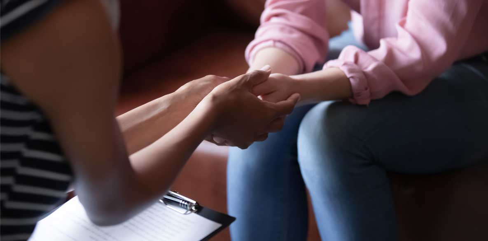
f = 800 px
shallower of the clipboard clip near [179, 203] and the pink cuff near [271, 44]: The clipboard clip.
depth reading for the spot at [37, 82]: 2.8 feet.
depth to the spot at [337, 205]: 4.2 feet.
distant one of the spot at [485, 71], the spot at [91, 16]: The spot at [485, 71].
